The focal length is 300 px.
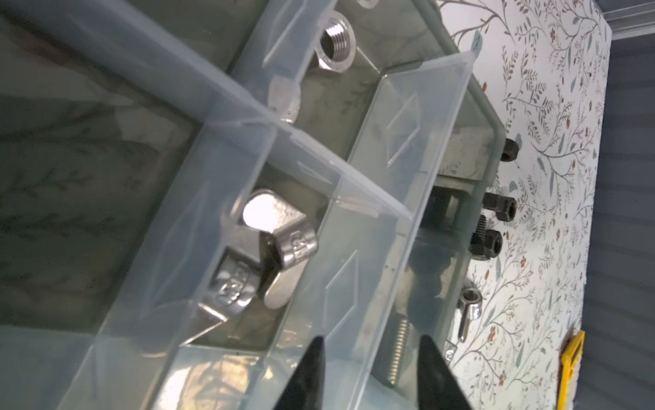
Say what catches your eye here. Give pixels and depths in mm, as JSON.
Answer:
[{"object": "containers", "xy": [302, 144], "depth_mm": 81}]

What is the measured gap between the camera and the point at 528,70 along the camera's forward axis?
27.9cm

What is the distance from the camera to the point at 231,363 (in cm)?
14.1

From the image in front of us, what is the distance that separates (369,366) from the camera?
10.5 centimetres

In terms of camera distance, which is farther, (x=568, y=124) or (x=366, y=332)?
(x=568, y=124)

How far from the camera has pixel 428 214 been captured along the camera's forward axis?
0.18 metres

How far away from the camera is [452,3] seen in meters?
0.19

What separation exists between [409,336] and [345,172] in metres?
0.11

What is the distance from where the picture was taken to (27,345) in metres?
0.10

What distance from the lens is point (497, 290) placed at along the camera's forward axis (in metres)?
0.30

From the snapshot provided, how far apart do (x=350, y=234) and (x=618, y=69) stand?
70.3 centimetres

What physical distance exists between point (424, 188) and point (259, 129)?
65mm

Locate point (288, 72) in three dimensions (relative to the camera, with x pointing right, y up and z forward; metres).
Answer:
(-0.010, 0.032, 0.079)

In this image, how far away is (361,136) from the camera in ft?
0.51

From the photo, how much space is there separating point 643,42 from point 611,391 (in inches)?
25.02

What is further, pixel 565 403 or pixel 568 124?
pixel 565 403

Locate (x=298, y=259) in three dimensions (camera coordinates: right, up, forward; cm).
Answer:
(-1.1, -2.1, 13.3)
